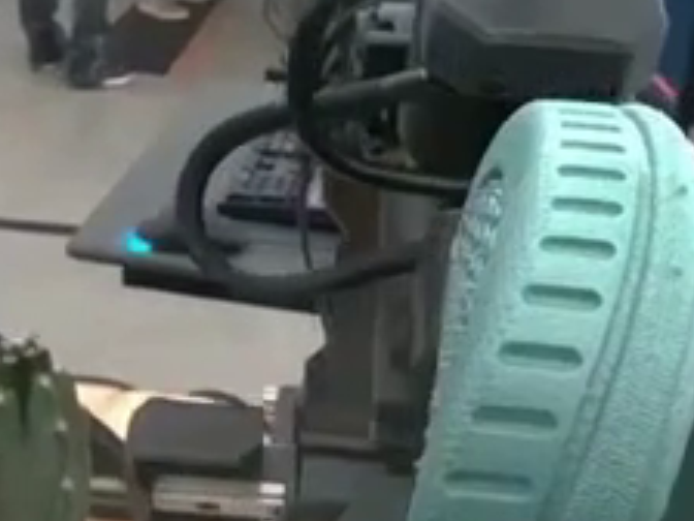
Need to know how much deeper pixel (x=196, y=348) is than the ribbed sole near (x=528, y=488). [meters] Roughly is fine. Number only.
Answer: 2.7
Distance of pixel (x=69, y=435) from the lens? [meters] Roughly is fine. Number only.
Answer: 0.5
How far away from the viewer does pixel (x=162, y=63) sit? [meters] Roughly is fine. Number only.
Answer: 4.8
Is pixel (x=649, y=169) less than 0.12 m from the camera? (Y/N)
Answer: Y
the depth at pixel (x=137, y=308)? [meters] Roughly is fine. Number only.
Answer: 3.0
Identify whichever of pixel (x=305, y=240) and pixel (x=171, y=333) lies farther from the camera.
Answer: pixel (x=171, y=333)
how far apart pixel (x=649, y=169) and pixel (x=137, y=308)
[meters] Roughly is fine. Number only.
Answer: 3.0
